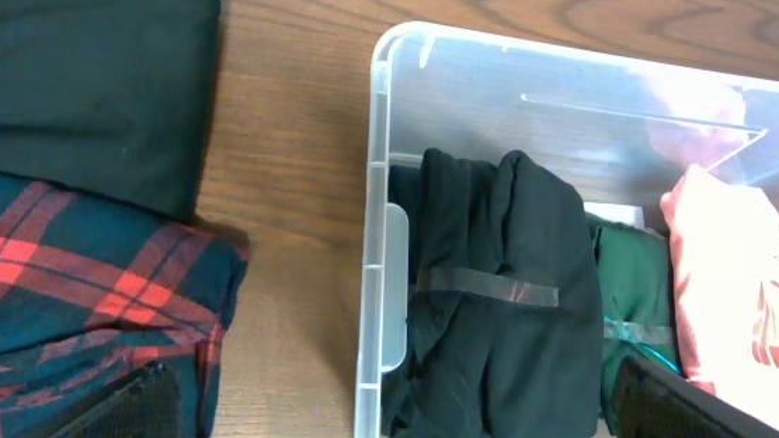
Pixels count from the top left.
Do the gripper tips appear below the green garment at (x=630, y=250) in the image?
yes
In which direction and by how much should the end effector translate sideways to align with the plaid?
17.0 centimetres left
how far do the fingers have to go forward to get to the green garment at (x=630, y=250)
19.9 centimetres
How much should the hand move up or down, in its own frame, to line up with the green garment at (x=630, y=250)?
8.2 centimetres down
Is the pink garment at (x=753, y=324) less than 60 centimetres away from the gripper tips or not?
yes
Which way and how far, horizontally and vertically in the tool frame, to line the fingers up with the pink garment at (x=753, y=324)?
24.6 centimetres right, 12.4 centimetres down
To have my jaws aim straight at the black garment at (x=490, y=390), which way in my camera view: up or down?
down
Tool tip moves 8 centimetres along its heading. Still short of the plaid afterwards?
yes
